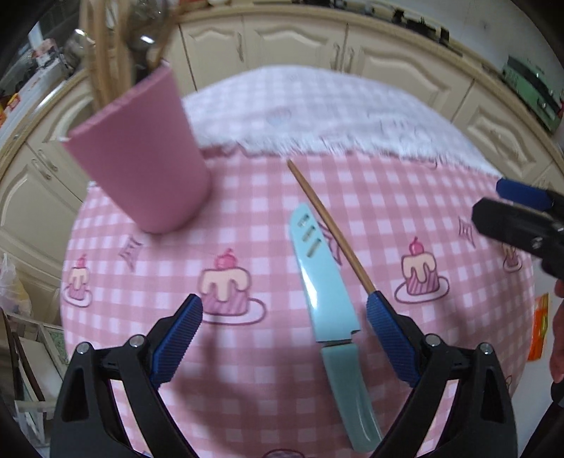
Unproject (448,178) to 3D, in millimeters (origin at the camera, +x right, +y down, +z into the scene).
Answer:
(178, -63, 181)

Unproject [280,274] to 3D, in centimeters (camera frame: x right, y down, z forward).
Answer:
(-0.2, 2.5, 14.3)

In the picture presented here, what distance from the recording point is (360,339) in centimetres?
12.3

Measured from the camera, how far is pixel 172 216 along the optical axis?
0.143 metres

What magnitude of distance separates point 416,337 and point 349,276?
73mm

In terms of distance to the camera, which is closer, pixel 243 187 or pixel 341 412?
pixel 341 412

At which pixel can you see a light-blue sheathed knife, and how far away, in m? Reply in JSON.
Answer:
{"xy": [324, 292], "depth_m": 0.132}

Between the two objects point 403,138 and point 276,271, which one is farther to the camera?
point 403,138

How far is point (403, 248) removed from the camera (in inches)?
5.87

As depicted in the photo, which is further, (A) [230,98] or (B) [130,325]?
(A) [230,98]

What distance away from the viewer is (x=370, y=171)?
179 millimetres

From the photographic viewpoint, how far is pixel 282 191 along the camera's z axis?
0.555 feet

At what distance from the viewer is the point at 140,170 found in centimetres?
9.8

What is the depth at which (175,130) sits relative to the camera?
10.4 cm

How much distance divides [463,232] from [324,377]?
0.579 ft

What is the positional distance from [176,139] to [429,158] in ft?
0.783

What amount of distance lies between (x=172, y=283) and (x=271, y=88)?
0.253 m

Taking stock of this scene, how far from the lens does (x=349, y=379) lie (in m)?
0.107
